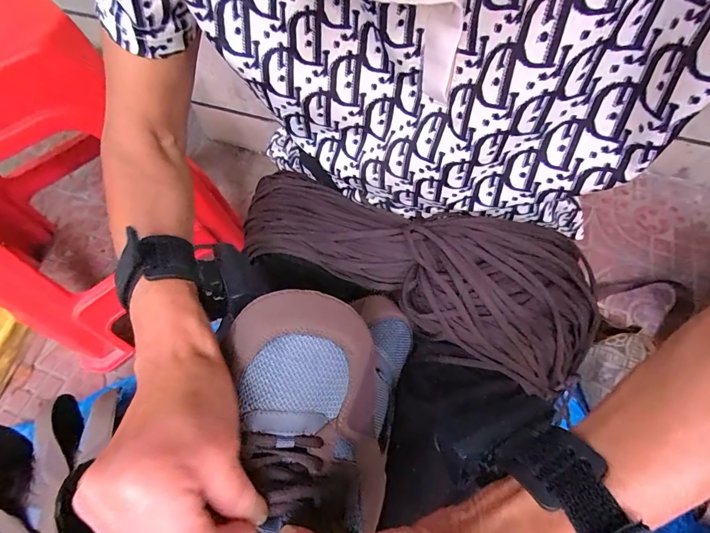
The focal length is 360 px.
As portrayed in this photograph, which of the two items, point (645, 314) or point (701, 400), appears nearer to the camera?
point (701, 400)

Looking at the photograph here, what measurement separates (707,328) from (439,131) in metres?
0.172

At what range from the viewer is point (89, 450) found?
0.478 m

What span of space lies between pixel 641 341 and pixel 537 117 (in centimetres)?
54.7

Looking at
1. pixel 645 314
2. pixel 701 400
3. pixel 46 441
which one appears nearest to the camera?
pixel 701 400

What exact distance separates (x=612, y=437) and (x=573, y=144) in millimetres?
156

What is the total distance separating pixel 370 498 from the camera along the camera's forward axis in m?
0.247

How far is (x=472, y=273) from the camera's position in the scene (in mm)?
307

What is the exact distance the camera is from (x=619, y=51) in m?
0.174

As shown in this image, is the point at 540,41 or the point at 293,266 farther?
the point at 293,266

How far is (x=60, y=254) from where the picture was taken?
816 mm

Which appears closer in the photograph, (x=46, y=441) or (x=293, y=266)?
(x=293, y=266)

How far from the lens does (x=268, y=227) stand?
0.379 meters

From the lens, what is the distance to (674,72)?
158 mm

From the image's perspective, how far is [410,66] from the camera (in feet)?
0.717

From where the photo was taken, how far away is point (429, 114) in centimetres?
23.0

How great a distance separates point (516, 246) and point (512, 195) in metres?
0.081

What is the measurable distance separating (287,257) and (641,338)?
0.577m

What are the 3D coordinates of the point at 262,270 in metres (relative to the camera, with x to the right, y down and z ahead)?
(-0.096, 0.004, 0.376)

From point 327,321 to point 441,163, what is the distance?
0.125 m

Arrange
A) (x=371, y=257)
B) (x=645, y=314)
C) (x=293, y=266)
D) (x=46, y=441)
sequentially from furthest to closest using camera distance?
(x=645, y=314), (x=46, y=441), (x=293, y=266), (x=371, y=257)

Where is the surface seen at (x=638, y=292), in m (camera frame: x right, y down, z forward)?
(0.551, 0.050, 0.705)

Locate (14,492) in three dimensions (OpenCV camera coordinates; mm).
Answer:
(-473, 315, 505)
